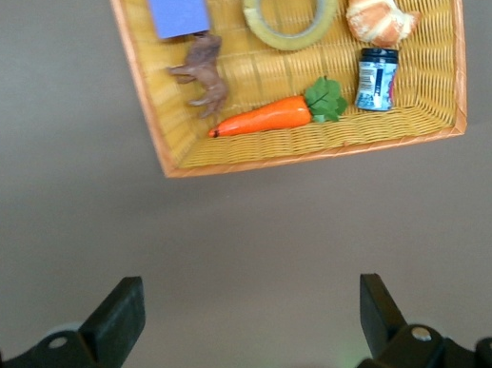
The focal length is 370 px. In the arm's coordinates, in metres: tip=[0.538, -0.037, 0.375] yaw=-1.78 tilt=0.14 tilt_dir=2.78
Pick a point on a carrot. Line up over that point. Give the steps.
Carrot: pixel (272, 116)
Spot straight below the gripper: (272, 126)
Gap right in the picture ≈ 0.000 m
Gap up in the picture ≈ 0.013 m
Picture right, in the arm's axes = (cos(yaw), sin(yaw)) = (cos(-1.78), sin(-1.78)) = (-0.208, -0.978)
Picture up, in the arm's axes = (-sin(yaw), cos(yaw)) = (0.978, -0.208)
Move = gap right * picture right + gap up * picture up = 0.000 * (-0.208, -0.978) + 0.013 * (0.978, -0.208) = (0.013, -0.003) m
Goal = tip + move = (0.538, -0.037) + (0.013, -0.003) = (0.551, -0.040) m
Distance to move = sqrt(0.013^2 + (-0.003)^2) = 0.013 m
Already lined up (within 0.02 m)? 0.013 < 0.02, so yes
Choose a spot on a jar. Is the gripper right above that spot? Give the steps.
Jar: pixel (378, 79)
Spot straight below the gripper: (272, 126)
Gap right in the picture ≈ 0.134 m
Gap up in the picture ≈ 0.062 m
Picture right, in the arm's axes = (cos(yaw), sin(yaw)) = (cos(-1.78), sin(-1.78)) = (-0.208, -0.978)
Picture up, in the arm's axes = (-sin(yaw), cos(yaw)) = (0.978, -0.208)
Move = gap right * picture right + gap up * picture up = 0.134 * (-0.208, -0.978) + 0.062 * (0.978, -0.208) = (0.033, -0.144) m
Goal = tip + move = (0.538, -0.037) + (0.033, -0.144) = (0.571, -0.181) m
Distance to move = sqrt(0.033^2 + (-0.144)^2) = 0.148 m
Lined up (within 0.02 m)? 0.148 >= 0.02, so no
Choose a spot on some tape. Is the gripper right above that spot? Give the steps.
Tape: pixel (290, 1)
Spot straight below the gripper: (272, 126)
Gap right in the picture ≈ 0.025 m
Gap up in the picture ≈ 0.161 m
Picture right, in the arm's axes = (cos(yaw), sin(yaw)) = (cos(-1.78), sin(-1.78)) = (-0.208, -0.978)
Picture up, in the arm's axes = (-sin(yaw), cos(yaw)) = (0.978, -0.208)
Move = gap right * picture right + gap up * picture up = 0.025 * (-0.208, -0.978) + 0.161 * (0.978, -0.208) = (0.152, -0.058) m
Goal = tip + move = (0.538, -0.037) + (0.152, -0.058) = (0.690, -0.095) m
Distance to move = sqrt(0.152^2 + (-0.058)^2) = 0.163 m
Lined up (within 0.02 m)? 0.163 >= 0.02, so no
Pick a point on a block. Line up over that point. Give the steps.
Block: pixel (177, 7)
Spot straight below the gripper: (272, 126)
Gap right in the picture ≈ -0.104 m
Gap up in the picture ≈ 0.148 m
Picture right, in the arm's axes = (cos(yaw), sin(yaw)) = (cos(-1.78), sin(-1.78)) = (-0.208, -0.978)
Picture up, in the arm's axes = (-sin(yaw), cos(yaw)) = (0.978, -0.208)
Move = gap right * picture right + gap up * picture up = -0.104 * (-0.208, -0.978) + 0.148 * (0.978, -0.208) = (0.166, 0.071) m
Goal = tip + move = (0.538, -0.037) + (0.166, 0.071) = (0.704, 0.034) m
Distance to move = sqrt(0.166^2 + 0.071^2) = 0.181 m
Already lined up (within 0.02 m)? 0.181 >= 0.02, so no
